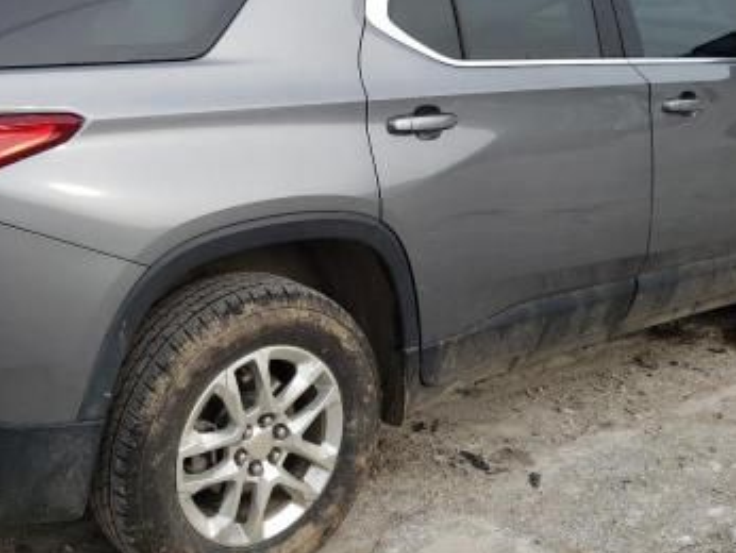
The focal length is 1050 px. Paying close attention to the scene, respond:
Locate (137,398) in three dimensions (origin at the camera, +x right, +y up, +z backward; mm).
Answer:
(-523, -277, -2373)

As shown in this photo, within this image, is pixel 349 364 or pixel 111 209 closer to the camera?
pixel 111 209

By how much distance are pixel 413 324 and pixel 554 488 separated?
2.51ft

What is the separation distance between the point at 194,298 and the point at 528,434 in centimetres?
159

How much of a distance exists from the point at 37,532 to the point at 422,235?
1.37m

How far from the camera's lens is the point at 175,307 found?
8.03 feet

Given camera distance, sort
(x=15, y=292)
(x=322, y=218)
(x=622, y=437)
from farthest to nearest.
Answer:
(x=622, y=437), (x=322, y=218), (x=15, y=292)

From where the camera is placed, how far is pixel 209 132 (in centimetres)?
238

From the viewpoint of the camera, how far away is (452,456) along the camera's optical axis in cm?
348

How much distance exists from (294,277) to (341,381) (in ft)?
1.06

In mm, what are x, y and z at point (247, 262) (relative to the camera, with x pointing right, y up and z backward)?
(-310, 36, -2696)

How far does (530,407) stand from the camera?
12.7 feet

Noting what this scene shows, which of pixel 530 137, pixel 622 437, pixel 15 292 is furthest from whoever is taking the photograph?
pixel 622 437

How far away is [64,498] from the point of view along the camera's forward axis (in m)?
2.36

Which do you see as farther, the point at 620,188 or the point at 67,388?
the point at 620,188

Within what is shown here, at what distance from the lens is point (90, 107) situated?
2209 millimetres

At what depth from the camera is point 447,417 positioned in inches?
148

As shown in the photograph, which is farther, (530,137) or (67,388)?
(530,137)

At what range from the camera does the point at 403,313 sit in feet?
9.46

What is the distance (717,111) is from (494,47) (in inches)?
40.8

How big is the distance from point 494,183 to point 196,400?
1068mm

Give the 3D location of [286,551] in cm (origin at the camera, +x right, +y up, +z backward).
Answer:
(-21, -70, -275)

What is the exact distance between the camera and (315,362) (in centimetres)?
268
